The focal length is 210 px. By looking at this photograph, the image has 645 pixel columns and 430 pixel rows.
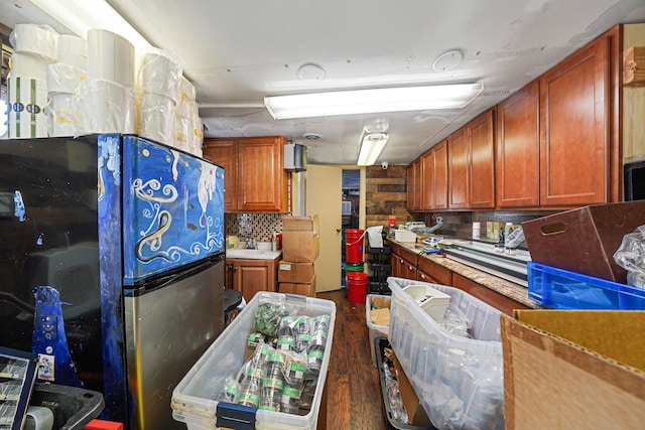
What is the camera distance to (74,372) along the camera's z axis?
0.75m

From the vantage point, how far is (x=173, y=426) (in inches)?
35.3

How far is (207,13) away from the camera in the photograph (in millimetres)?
1051

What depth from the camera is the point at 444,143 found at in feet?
9.13

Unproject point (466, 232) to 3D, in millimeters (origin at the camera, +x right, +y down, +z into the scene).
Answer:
(2058, 245, 3053)

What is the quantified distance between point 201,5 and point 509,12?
4.87ft

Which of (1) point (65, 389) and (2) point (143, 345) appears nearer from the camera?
(1) point (65, 389)

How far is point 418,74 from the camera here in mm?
1504

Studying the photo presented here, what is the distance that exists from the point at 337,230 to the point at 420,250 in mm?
1669

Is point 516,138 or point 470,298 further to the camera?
point 516,138

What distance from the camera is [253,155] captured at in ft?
8.98

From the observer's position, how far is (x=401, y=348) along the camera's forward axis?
1.10 m

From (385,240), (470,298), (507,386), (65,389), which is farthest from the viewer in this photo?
(385,240)

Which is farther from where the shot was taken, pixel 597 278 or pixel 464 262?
pixel 464 262

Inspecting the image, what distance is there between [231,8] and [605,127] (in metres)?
2.02

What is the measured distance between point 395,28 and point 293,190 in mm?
2311

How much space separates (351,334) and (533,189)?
218 centimetres

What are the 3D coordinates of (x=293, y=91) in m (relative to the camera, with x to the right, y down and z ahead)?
(-0.23, -0.99, 1.71)

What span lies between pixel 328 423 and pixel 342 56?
2.37 metres

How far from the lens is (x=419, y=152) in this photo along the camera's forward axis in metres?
3.39

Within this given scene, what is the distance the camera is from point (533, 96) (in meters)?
1.55

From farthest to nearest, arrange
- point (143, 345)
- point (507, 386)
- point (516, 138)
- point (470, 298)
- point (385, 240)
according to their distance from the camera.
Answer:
point (385, 240), point (516, 138), point (470, 298), point (143, 345), point (507, 386)

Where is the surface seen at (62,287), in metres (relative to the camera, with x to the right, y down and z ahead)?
(-0.91, 0.25, 0.74)
